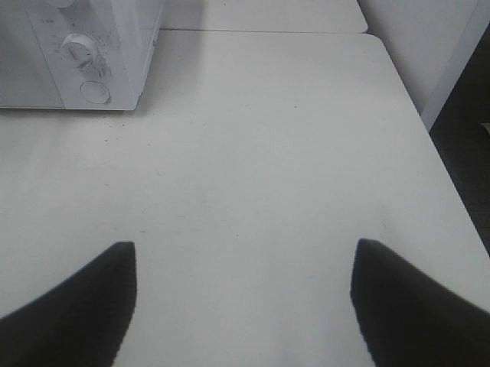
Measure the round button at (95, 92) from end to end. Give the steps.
True span ≈ 3.4 cm
Endpoints: (81, 92), (109, 92)
Span in pixels = 109 - 81 = 28 px
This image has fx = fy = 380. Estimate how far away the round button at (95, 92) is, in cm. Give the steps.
Depth = focal length × true span / span in pixels = 380 × 3.4 / 28 = 46.1 cm
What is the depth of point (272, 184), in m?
0.453
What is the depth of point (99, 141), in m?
0.496
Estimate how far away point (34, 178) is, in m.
0.450
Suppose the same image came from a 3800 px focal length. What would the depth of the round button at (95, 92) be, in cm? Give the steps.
Depth = focal length × true span / span in pixels = 3800 × 3.4 / 28 = 461.4 cm
